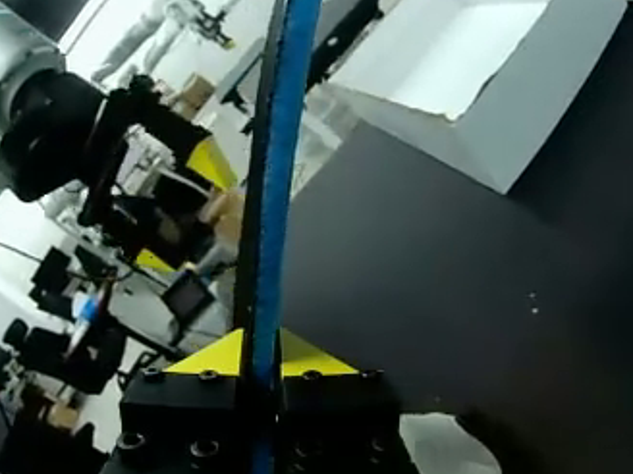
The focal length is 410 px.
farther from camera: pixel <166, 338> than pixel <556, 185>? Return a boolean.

true

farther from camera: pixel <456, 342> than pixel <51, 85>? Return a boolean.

true

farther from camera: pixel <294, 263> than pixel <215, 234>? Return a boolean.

false

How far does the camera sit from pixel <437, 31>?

It's about 621 millimeters away.

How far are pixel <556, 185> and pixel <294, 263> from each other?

It's about 394 millimeters.

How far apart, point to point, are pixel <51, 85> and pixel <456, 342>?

383 millimeters

